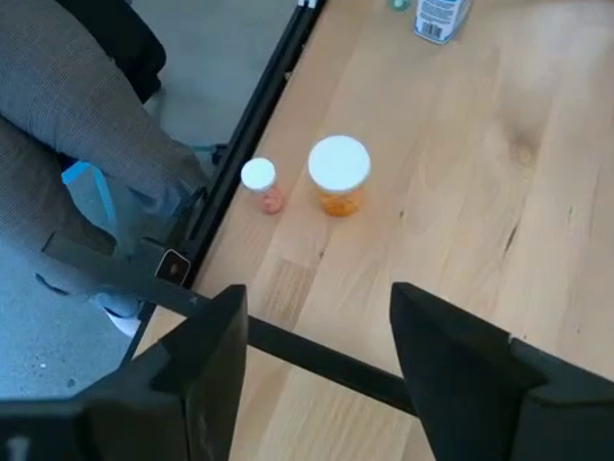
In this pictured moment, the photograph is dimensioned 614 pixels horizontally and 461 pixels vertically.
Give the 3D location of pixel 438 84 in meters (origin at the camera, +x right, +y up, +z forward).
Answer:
(0.122, 0.136, 0.409)

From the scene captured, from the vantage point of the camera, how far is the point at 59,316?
1192 millimetres

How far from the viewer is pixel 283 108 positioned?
42.2 cm

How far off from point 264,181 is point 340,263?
3.78 inches

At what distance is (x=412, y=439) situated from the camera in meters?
0.316

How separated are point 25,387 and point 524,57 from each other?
4.482 feet

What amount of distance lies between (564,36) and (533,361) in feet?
1.460

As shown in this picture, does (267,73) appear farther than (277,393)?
Yes

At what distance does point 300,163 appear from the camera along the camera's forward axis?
0.399 m

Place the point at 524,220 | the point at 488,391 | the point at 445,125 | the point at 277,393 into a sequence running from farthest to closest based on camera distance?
the point at 445,125, the point at 524,220, the point at 277,393, the point at 488,391

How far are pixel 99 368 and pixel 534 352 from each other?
50.01 inches

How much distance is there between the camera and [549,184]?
36.5 cm

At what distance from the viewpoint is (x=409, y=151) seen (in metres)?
0.390

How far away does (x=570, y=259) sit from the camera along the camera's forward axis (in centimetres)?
34.4

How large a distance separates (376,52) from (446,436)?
411 millimetres

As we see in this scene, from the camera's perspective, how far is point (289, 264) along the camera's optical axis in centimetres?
36.9

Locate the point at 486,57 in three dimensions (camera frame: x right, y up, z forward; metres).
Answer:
(0.168, 0.162, 0.412)

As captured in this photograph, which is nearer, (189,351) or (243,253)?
(189,351)

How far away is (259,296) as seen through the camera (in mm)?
363

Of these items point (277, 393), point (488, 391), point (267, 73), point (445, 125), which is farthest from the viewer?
point (267, 73)

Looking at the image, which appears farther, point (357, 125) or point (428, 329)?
point (357, 125)

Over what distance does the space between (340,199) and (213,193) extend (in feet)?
0.417

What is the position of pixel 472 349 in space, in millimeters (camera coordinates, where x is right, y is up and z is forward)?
(27, -19, 71)
